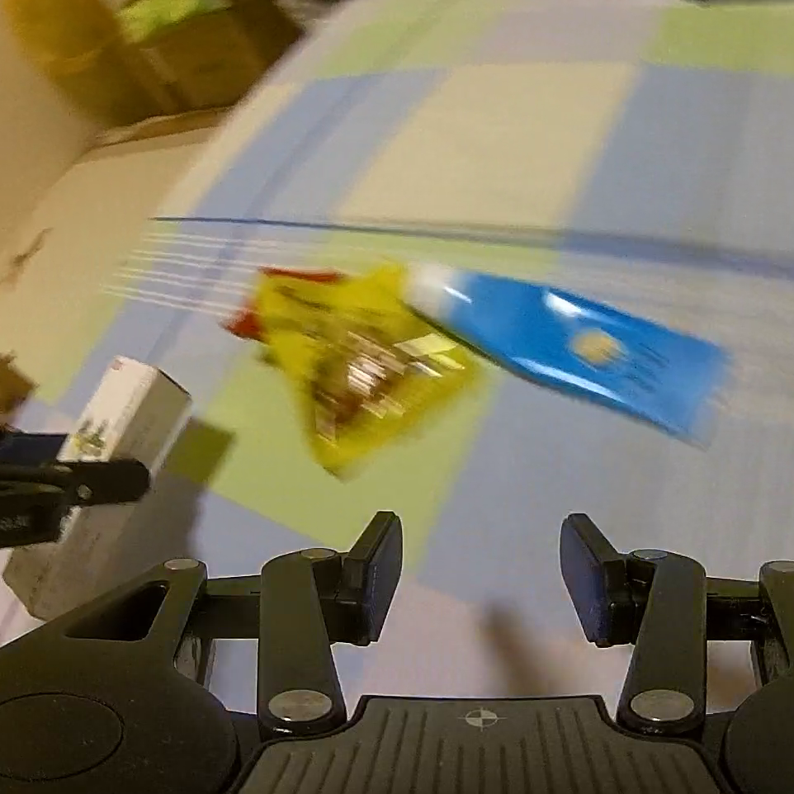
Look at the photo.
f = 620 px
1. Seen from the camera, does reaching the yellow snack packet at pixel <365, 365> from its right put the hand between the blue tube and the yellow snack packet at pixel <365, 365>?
Yes
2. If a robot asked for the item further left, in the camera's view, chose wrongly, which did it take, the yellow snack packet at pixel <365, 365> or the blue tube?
The blue tube
